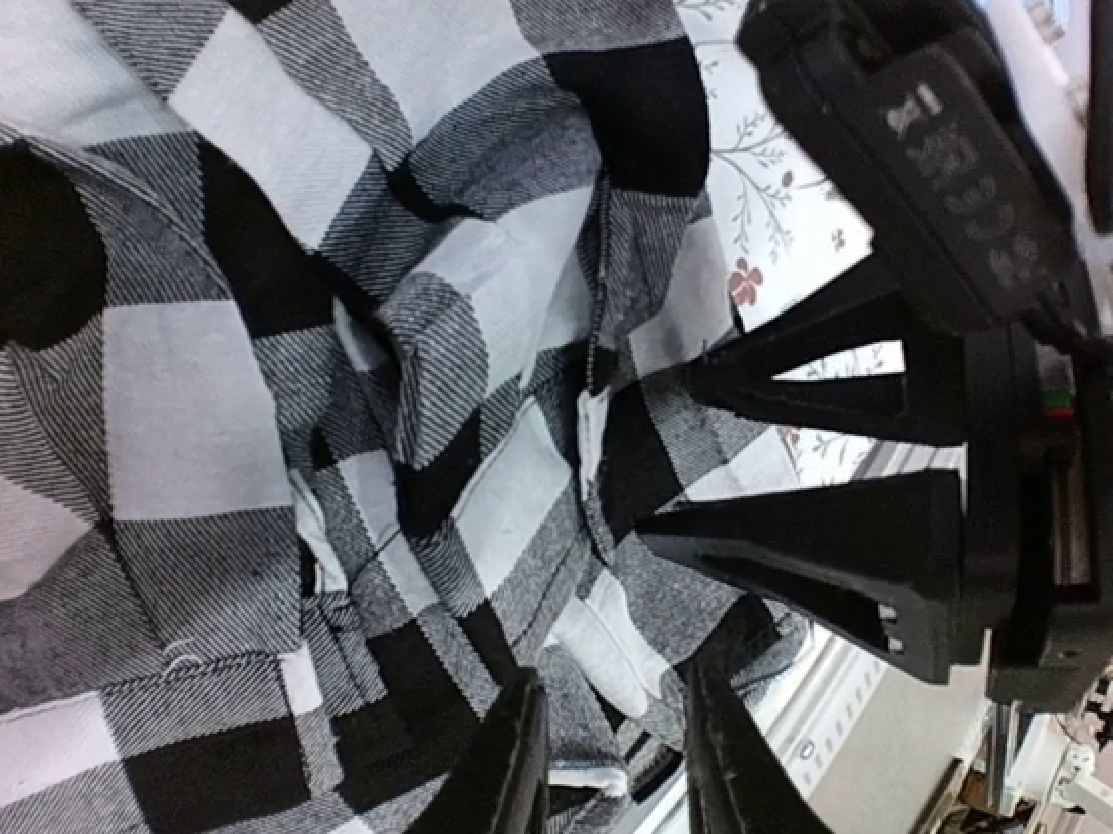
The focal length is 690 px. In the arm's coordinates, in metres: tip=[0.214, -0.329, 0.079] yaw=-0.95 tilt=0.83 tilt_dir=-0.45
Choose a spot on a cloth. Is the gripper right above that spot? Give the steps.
Cloth: pixel (352, 270)
Going straight down, the gripper lands at: (476, 608)
Offset right in the picture: about -0.013 m
Offset up in the picture: about 0.064 m
Picture right, in the arm's axes = (cos(yaw), sin(yaw)) = (cos(-0.95), sin(-0.95)) = (0.582, -0.813)
Picture up, in the arm's axes = (-sin(yaw), cos(yaw)) = (0.813, 0.582)
Move = offset right * picture right + offset up * picture up = -0.013 * (0.582, -0.813) + 0.064 * (0.813, 0.582) = (0.044, 0.048) m
New position = tip + move = (0.214, -0.329) + (0.044, 0.048) = (0.258, -0.281) m
Length of the move = sqrt(0.044^2 + 0.048^2) = 0.065 m
Lined up (within 0.02 m)? 0.065 >= 0.02, so no
